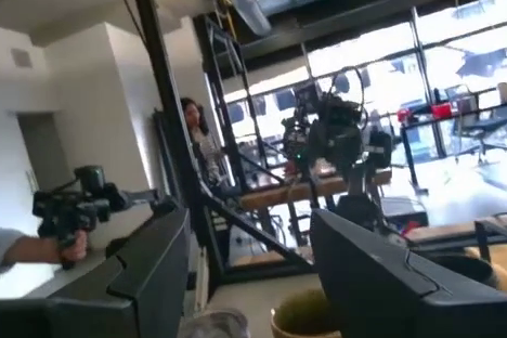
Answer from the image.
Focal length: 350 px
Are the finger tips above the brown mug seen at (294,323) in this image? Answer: yes
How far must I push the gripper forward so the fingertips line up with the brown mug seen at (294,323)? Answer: approx. 19.8 centimetres
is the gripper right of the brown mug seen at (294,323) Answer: no
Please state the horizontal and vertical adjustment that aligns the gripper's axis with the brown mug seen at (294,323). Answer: right by 6.3 centimetres, down by 23.7 centimetres
